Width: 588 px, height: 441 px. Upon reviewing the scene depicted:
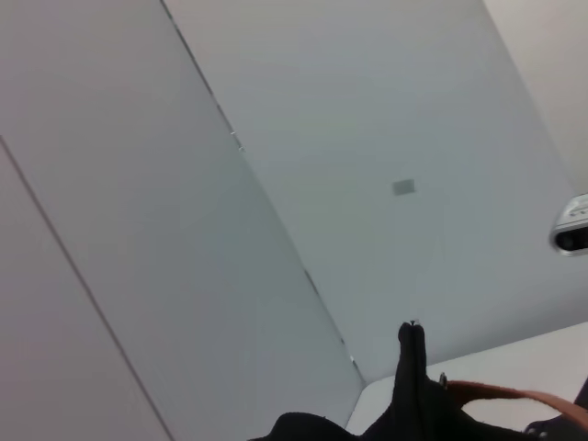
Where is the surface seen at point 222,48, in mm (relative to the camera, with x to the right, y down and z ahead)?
(-99, -267, 855)

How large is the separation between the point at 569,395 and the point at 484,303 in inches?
8.78

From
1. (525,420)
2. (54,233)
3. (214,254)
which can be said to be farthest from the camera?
(214,254)

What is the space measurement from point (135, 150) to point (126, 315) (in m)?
0.211

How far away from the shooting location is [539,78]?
74.6 centimetres

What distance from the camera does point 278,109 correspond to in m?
0.854

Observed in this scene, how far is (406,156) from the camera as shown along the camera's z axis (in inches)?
32.23

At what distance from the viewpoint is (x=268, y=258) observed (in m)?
0.826

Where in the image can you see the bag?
[413, 387]

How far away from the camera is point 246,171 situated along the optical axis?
877 millimetres

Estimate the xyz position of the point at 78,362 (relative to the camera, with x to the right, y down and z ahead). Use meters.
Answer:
(-0.179, 0.120, 0.484)

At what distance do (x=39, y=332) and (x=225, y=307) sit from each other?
261 mm

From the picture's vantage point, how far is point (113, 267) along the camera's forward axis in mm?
561

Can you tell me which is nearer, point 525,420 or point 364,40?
point 525,420

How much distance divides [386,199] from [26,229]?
51.5cm

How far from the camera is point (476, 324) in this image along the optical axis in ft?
2.781

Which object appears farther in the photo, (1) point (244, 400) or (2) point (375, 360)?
(2) point (375, 360)

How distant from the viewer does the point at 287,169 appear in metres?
0.874
